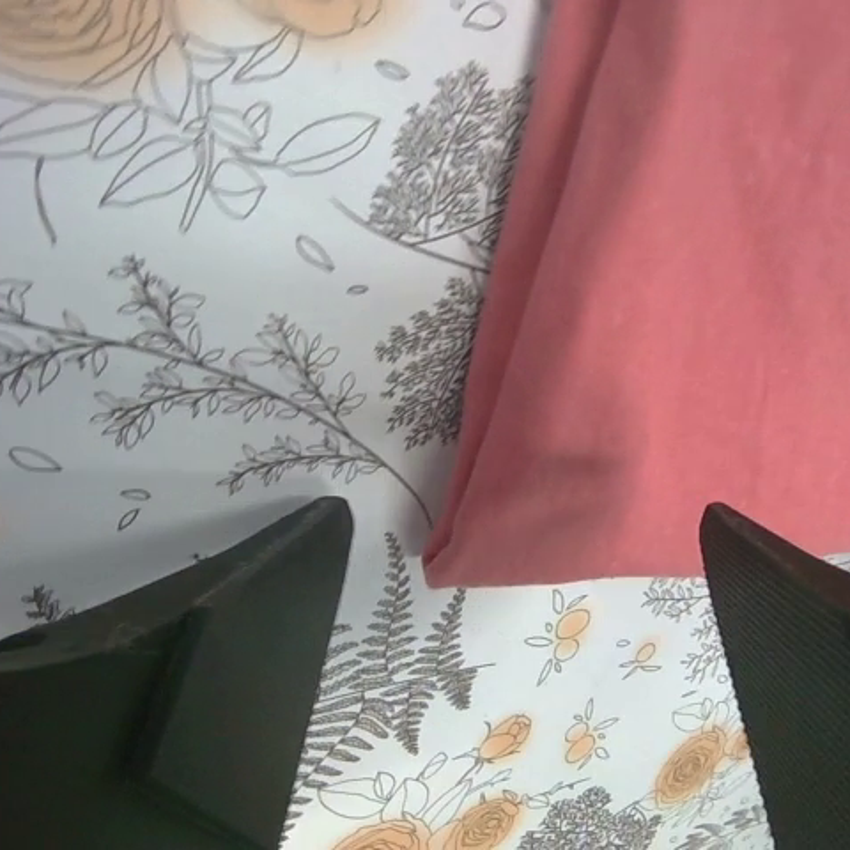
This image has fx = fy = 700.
The gap between the jaw tips and the cloth @ column 794, row 309 is about 10 cm.
